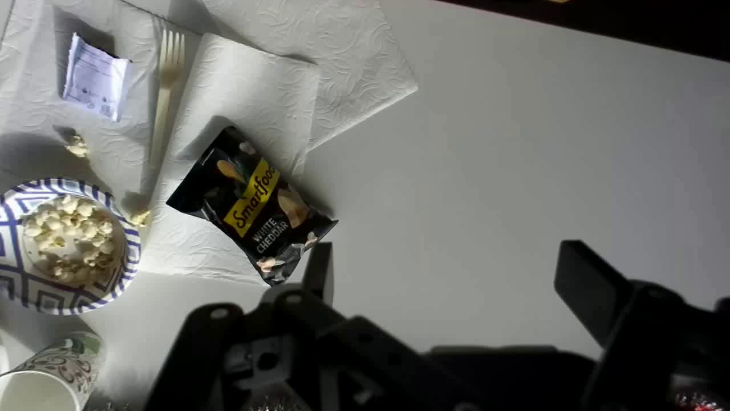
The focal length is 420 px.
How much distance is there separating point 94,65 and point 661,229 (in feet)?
2.627

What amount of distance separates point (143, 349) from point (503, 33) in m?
0.613

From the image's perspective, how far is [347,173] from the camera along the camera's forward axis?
21.33 inches

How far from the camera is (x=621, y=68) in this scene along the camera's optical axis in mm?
595

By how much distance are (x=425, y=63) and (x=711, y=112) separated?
1.518ft

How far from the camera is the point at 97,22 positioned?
1.481ft

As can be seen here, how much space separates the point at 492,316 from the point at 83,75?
1.970 feet

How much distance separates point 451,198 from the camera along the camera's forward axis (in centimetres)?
57.7

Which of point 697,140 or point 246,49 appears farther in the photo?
point 697,140

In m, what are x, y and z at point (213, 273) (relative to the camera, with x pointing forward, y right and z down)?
(0.516, -0.190, 0.081)

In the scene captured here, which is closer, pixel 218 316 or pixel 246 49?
pixel 218 316

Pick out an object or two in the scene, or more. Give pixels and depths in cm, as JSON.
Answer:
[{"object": "black Smartfood bag", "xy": [256, 206], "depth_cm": 47.3}, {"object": "folded napkin", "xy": [251, 85], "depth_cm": 49.4}, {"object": "flat textured napkin", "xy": [356, 54], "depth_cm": 51.6}, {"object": "fork", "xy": [166, 80], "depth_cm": 46.9}, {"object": "small packet", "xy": [96, 80], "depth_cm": 44.5}]

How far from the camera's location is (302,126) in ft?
1.700

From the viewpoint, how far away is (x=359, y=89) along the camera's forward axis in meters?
0.526

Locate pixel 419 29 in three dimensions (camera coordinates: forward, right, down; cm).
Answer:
(52.7, 6.5, -22.4)

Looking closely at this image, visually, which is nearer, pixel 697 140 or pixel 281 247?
pixel 281 247

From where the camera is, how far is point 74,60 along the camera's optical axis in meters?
0.439

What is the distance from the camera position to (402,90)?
1.762 feet
